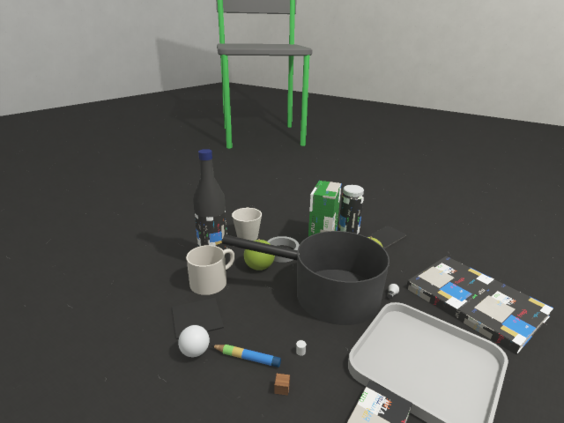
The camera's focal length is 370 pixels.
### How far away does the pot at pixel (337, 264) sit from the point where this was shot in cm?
About 93.3cm from the camera.

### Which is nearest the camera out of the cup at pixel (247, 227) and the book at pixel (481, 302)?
The book.

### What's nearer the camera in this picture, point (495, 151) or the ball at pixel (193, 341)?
That would be the ball at pixel (193, 341).

